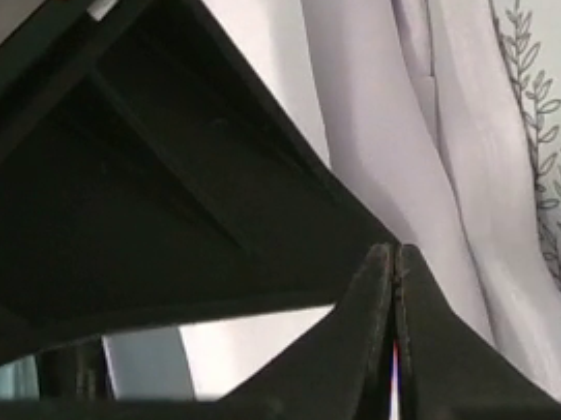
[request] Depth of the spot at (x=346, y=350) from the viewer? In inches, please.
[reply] 3.8 inches
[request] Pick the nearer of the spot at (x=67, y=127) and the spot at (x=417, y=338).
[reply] the spot at (x=417, y=338)
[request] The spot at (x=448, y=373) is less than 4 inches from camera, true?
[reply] yes
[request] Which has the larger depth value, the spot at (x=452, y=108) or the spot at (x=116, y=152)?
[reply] the spot at (x=452, y=108)
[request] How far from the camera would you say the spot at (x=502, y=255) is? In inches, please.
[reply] 6.8 inches
